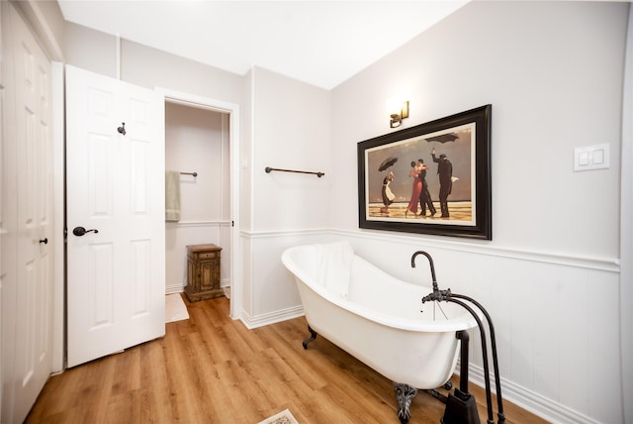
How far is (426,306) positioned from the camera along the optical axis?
1746 mm

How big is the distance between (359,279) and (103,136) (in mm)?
2311

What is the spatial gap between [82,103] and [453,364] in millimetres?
2866

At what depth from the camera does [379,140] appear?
7.75 feet

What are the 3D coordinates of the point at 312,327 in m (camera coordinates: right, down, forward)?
(-0.04, 0.91, 2.02)

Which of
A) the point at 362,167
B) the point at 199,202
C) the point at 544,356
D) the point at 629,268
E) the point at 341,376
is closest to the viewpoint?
the point at 629,268

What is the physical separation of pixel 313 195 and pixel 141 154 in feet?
5.32

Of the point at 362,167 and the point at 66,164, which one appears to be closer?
the point at 66,164

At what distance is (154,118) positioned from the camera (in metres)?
2.14

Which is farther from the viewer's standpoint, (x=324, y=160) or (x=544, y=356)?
(x=324, y=160)

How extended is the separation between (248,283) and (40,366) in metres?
1.42

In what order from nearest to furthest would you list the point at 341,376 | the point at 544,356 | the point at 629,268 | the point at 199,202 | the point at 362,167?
the point at 629,268 → the point at 544,356 → the point at 341,376 → the point at 362,167 → the point at 199,202

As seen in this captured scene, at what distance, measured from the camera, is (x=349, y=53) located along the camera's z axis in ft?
7.61

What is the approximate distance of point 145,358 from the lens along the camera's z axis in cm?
193

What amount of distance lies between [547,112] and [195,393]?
8.53 feet

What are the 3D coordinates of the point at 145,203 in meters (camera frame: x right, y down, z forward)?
(-1.39, -0.07, 2.10)

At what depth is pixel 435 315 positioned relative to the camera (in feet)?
5.57

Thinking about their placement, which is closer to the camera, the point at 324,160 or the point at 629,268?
the point at 629,268

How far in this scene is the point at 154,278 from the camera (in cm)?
216

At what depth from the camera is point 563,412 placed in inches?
52.6

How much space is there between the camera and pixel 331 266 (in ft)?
7.66

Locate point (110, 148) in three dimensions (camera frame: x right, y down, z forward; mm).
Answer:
(-1546, -478, 1925)

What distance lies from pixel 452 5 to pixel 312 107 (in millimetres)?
1514
